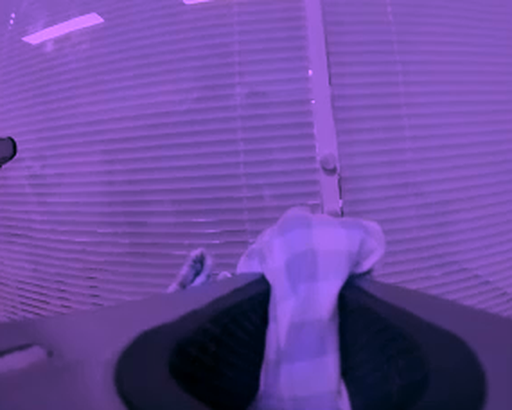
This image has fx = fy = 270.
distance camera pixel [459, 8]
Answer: ~41.2 centimetres.
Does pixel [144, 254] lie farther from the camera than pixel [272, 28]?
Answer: Yes.
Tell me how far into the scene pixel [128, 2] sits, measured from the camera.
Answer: ~53.9 centimetres.
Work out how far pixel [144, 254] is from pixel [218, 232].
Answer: ~18.5 centimetres.
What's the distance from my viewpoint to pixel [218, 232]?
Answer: ~59.5 centimetres.
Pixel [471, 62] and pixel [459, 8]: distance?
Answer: ~14.4 centimetres.
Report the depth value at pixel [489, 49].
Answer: ~41.8 centimetres.
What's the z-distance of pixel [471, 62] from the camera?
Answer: ~43.4 centimetres.
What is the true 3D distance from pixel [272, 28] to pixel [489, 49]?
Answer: ~53.1 centimetres.
